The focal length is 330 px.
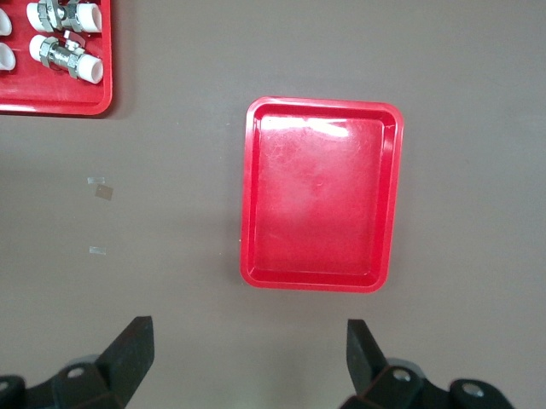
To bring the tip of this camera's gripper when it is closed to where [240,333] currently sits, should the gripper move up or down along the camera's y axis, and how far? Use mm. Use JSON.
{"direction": "down", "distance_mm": 187}

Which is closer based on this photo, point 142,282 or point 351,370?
point 351,370

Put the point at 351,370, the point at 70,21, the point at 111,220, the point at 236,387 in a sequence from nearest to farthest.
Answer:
the point at 351,370, the point at 70,21, the point at 111,220, the point at 236,387

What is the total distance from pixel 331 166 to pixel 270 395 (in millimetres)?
468

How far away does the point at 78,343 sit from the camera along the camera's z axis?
2.097ft

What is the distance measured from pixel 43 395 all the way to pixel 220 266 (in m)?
0.519

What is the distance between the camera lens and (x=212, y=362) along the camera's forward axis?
2.117ft

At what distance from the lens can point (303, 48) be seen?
557 mm

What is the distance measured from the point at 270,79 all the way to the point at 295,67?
0.048 meters

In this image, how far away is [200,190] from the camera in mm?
595

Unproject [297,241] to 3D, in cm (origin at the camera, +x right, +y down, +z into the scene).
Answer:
(4.1, 6.6, 60.7)

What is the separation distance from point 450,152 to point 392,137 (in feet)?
0.382

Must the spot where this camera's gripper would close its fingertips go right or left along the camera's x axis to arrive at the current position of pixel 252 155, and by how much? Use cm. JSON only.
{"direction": "left", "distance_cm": 2.8}

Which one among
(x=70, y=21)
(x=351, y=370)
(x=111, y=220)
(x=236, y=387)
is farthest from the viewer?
(x=236, y=387)

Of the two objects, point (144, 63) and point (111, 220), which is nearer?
point (144, 63)

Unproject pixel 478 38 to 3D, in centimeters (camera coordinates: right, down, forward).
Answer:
(34.3, -28.3, 55.3)

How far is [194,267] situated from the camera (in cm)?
61.7

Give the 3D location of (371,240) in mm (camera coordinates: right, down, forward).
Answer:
(177, 64, 606)

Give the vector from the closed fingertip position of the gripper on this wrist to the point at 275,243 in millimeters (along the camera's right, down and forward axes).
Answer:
(11, 9, 444)

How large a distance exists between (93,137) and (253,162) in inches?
11.42

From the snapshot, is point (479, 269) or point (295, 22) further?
point (479, 269)

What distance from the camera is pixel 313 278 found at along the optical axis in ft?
1.974

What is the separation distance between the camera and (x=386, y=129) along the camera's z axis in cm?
57.0

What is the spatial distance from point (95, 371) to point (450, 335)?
0.687 metres

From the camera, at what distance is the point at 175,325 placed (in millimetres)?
634

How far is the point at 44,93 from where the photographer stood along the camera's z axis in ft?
1.861

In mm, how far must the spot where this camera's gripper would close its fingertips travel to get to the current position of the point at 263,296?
474
